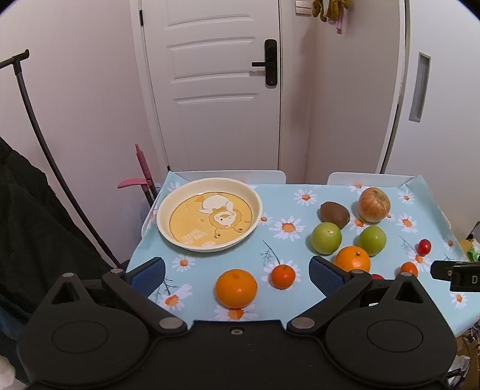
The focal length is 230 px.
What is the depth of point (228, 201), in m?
0.477
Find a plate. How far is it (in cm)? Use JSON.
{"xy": [209, 214], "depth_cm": 44.7}
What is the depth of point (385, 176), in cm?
48.1
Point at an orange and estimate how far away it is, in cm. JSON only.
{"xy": [235, 287], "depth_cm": 28.6}
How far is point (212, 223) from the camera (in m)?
0.429
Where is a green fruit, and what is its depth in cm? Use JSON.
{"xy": [325, 238], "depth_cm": 34.0}
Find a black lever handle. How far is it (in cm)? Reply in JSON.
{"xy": [270, 43], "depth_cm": 94.1}
